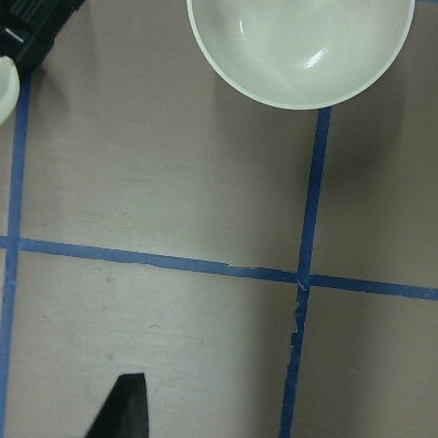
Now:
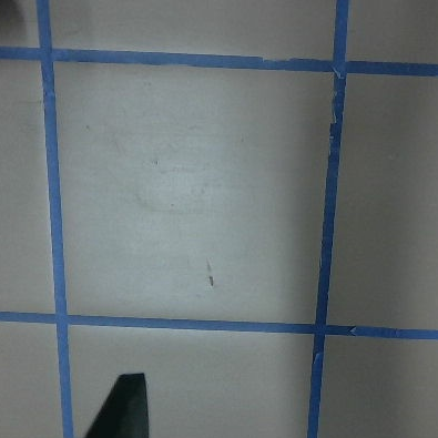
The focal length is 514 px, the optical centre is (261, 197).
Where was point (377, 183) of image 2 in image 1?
[336, 395]
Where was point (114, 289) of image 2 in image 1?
out of view
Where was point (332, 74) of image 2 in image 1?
[295, 286]
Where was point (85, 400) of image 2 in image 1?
out of view
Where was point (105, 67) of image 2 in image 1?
[71, 260]
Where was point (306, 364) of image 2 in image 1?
out of view
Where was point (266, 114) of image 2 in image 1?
[228, 319]
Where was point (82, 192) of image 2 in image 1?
[30, 382]
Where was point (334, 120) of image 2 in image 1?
[295, 329]
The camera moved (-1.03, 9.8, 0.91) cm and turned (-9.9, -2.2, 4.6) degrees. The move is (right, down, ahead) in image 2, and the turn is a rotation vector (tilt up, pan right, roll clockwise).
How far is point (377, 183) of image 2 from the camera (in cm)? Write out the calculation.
Same point in image 1: (336, 395)
Lens distortion: small
Without the rotation = (336, 395) rotated by (9.9, 2.2, -4.6) degrees = (364, 292)
Disparity in y = 292 - 183 = 109 px
Pixels from centre = 292 - 197 = 95 px
Depth = (focal length * move down - pixels from centre * move ahead) / disparity = (514 * 9.8 - 95 * 0.91) / 109 = (5037.2 - 86.45) / 109 = 4950.75 / 109 = 45.4 cm
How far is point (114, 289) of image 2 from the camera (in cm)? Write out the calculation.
Same point in image 1: out of view, so can't triangulate
Depth by eye ~ 47.8 cm
